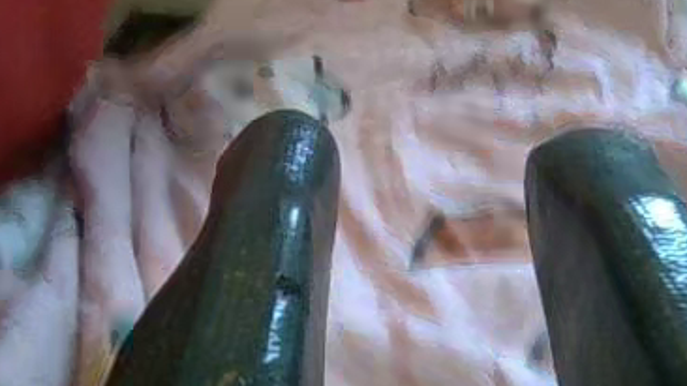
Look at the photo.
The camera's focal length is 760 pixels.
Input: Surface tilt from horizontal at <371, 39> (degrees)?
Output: 3°
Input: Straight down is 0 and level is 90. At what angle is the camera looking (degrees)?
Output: 50°
